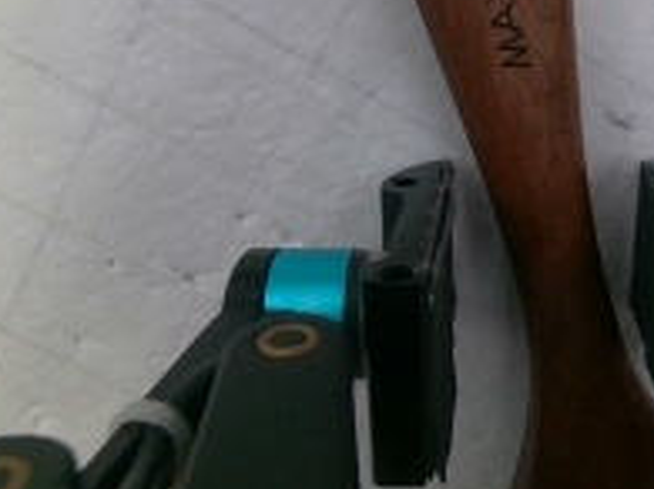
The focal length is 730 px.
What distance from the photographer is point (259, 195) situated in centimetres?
10.8

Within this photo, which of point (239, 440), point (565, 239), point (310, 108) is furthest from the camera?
point (310, 108)

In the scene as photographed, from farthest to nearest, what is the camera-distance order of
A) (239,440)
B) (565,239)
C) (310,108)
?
(310,108) → (565,239) → (239,440)

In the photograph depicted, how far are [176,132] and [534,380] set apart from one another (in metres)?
0.06

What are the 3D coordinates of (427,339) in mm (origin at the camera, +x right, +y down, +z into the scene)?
(9, 8, 64)

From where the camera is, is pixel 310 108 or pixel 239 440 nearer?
pixel 239 440

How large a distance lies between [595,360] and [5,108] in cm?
8.6

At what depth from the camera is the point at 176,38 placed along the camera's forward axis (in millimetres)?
103

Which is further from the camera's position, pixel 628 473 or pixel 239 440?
pixel 628 473

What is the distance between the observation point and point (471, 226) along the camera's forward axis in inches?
4.10

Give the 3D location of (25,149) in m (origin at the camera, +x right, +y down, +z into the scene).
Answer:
(-0.041, -0.014, 0.111)

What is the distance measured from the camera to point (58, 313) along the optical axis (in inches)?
4.67

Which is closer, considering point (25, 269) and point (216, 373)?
point (216, 373)

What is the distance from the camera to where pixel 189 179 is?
0.11 m

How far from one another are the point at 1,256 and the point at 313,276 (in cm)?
6.1

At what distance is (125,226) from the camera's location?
113mm

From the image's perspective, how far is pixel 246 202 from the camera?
10.8 centimetres

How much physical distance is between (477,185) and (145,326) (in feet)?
0.18

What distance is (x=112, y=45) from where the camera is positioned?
4.11 inches

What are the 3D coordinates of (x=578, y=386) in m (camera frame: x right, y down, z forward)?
(0.030, 0.017, 0.085)

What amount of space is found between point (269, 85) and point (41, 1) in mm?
32

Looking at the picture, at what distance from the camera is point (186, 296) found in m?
0.11

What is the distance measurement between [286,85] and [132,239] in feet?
0.11
